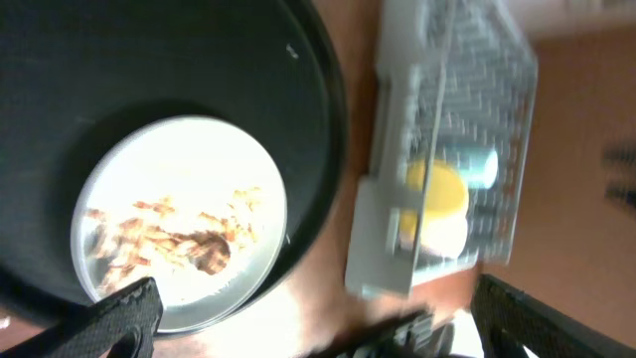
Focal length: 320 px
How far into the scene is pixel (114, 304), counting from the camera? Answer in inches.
2.9
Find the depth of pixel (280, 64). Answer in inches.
13.7
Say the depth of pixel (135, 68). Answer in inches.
9.9
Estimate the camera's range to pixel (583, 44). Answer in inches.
31.0
